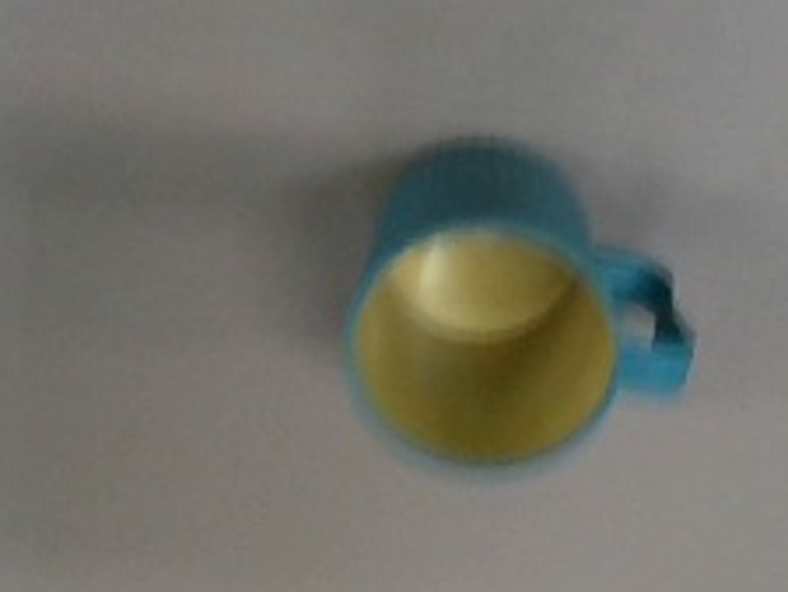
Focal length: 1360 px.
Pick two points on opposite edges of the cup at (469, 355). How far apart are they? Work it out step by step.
Physical span ≈ 8.9 cm
Opposite edges: (394, 436), (586, 232)
Span in pixels = √((586 − 394)² + (436 − 232)²) = 280 px
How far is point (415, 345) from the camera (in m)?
0.48
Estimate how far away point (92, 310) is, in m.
0.50
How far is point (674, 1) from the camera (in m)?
0.45
